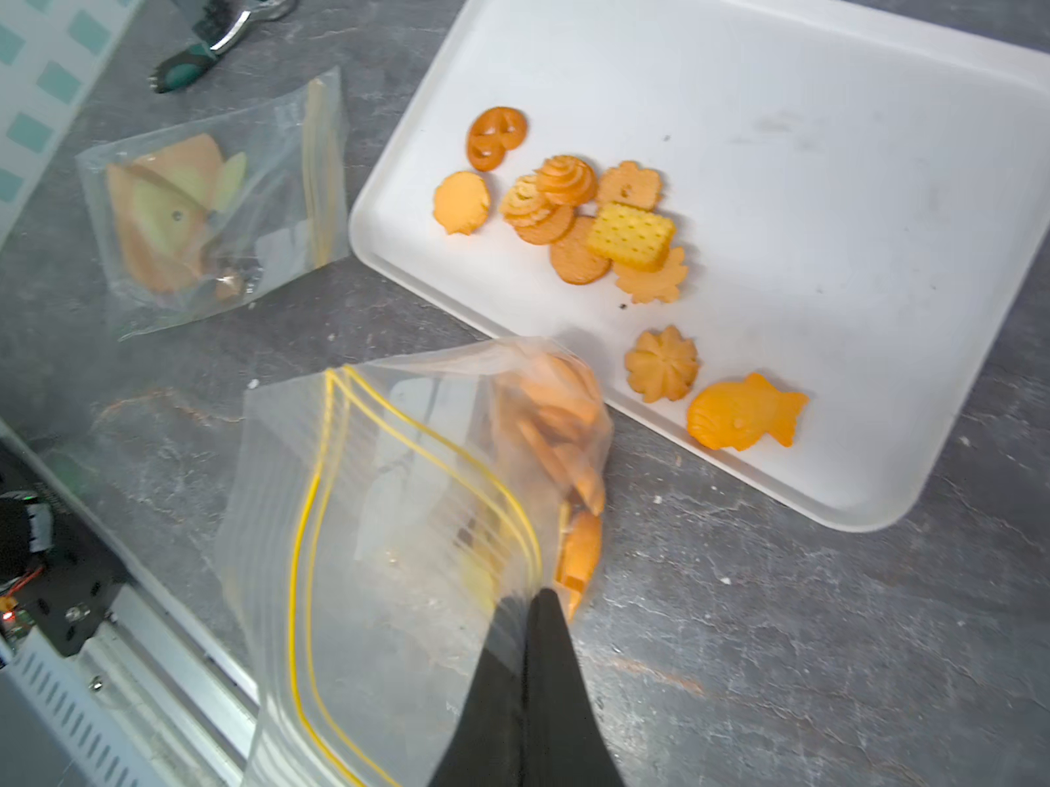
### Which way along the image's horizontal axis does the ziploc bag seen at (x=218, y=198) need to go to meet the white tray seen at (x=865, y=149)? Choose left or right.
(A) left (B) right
(B) right

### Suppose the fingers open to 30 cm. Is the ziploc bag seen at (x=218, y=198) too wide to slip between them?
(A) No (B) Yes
(A) No

